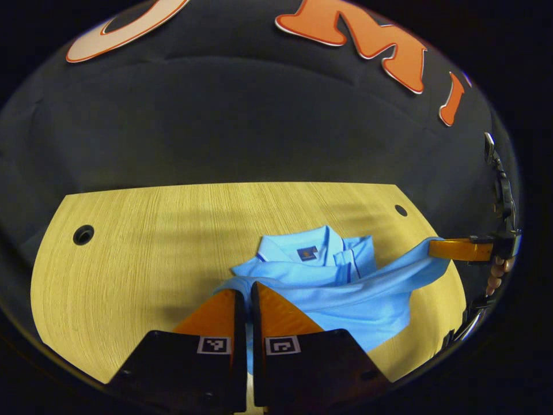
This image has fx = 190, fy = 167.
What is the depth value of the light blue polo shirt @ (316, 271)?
~0.286 m

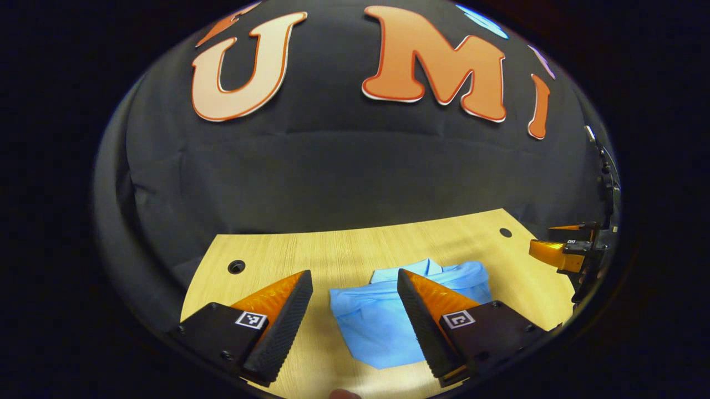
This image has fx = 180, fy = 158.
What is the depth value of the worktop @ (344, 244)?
~0.460 m

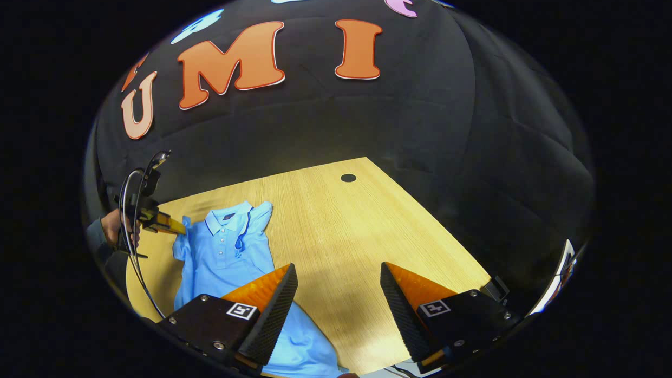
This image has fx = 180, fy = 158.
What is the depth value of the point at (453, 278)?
~0.233 m

